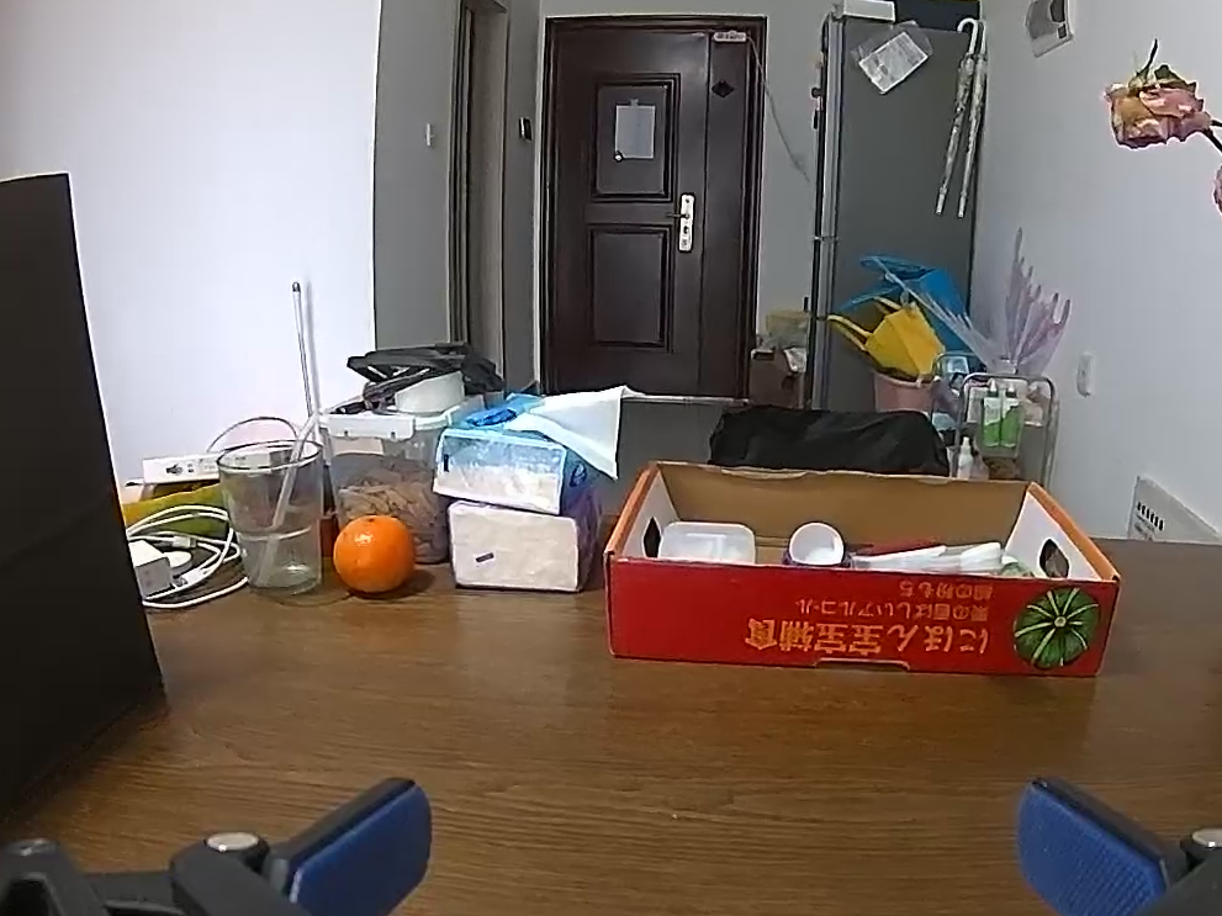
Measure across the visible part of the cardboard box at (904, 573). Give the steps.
Actual size: about 32.5 cm
Edges: (606, 559), (1119, 584)
Size in the image = sqrt((1119 - 606)^2 + (584 - 559)^2) = 514 px
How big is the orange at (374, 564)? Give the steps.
Actual size: about 5.8 cm
Edges: (374, 515), (374, 593)
Size in the image = 593 - 515 = 78 px
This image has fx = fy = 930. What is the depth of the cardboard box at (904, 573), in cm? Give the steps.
Distance from the camera = focal length * actual size / size in the image = 930 * 32.5 / 514 = 58.8 cm
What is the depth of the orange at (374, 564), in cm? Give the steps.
Distance from the camera = focal length * actual size / size in the image = 930 * 5.8 / 78 = 69.2 cm
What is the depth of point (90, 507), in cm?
44.3
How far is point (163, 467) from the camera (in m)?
0.717
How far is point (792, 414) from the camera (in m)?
1.828
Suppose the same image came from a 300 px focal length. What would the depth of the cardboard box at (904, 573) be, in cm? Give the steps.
Distance from the camera = focal length * actual size / size in the image = 300 * 32.5 / 514 = 19.0 cm
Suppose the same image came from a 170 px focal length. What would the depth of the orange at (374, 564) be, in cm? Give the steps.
Distance from the camera = focal length * actual size / size in the image = 170 * 5.8 / 78 = 12.6 cm
